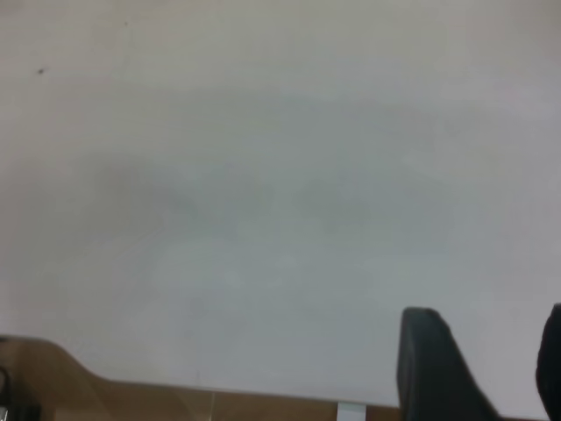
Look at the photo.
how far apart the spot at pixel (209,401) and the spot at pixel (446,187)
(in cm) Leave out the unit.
26.0
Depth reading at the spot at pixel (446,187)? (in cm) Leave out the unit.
45.7
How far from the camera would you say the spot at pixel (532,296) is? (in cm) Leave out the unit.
42.1
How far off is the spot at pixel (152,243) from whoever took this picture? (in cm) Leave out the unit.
44.1
